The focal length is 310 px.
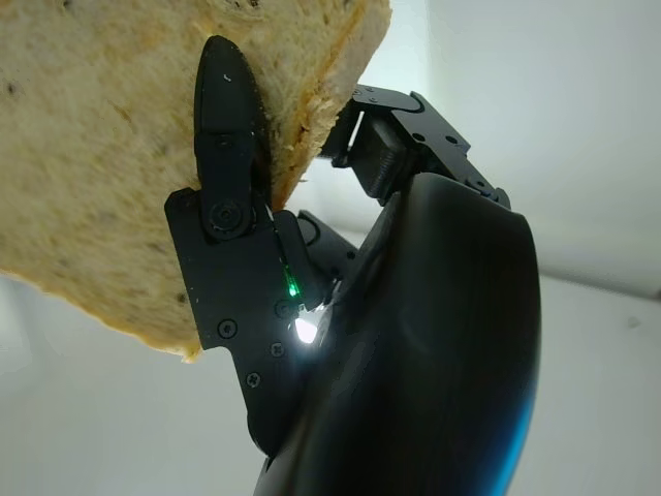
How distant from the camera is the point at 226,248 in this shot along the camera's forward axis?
3.08 inches

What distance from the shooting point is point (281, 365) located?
0.075 meters

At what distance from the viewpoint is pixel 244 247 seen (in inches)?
3.09
